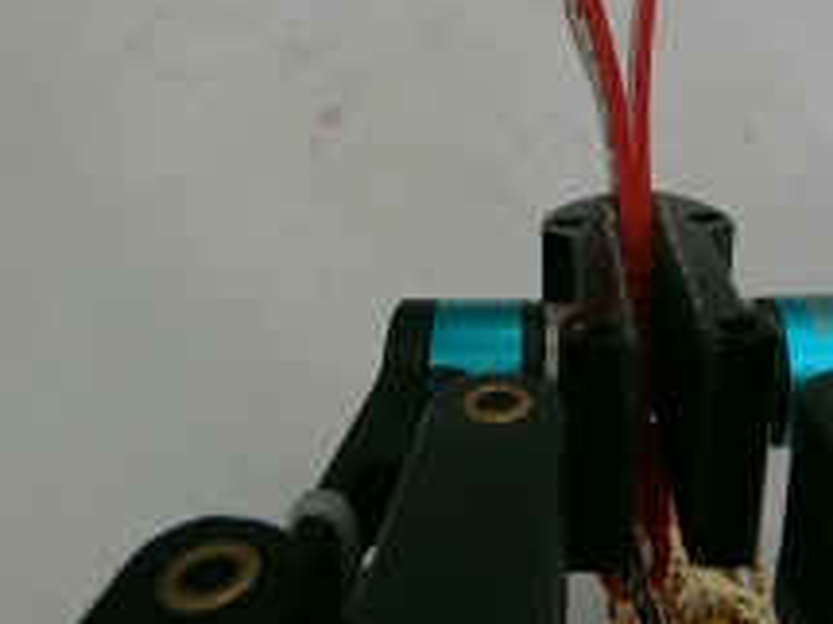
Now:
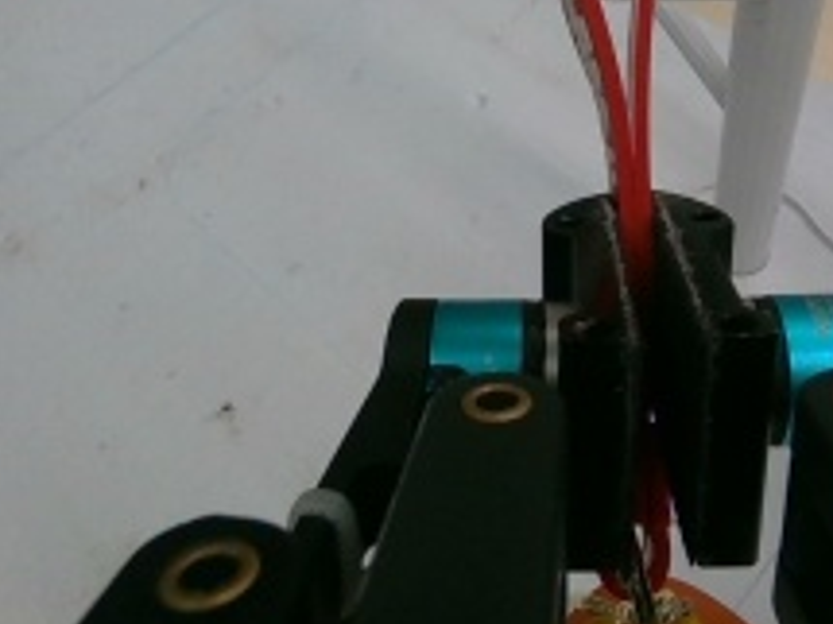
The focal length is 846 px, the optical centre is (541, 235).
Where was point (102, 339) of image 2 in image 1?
out of view
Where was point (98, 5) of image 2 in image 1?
out of view
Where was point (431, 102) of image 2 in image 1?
out of view
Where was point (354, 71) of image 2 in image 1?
out of view
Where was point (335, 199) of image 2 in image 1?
out of view
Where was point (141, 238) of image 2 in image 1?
out of view
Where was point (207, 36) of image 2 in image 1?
out of view
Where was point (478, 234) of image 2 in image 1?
out of view
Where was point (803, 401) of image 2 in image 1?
on the gripper
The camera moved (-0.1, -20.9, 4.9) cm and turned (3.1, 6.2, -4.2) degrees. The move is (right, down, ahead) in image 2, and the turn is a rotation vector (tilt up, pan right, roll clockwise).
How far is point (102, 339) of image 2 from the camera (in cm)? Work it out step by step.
Same point in image 1: out of view, so can't triangulate
Depth by eye ≈ 30.5 cm
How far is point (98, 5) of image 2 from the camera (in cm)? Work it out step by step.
Same point in image 1: out of view, so can't triangulate
Depth by eye ≈ 40.7 cm
